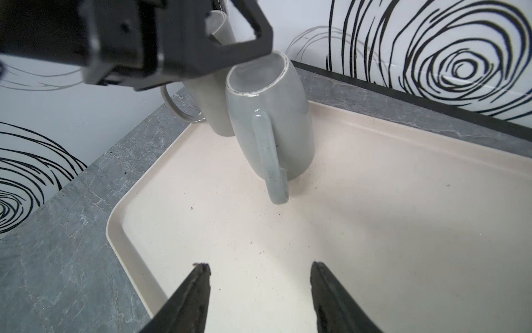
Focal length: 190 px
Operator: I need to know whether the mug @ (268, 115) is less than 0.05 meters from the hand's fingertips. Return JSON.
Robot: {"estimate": false}
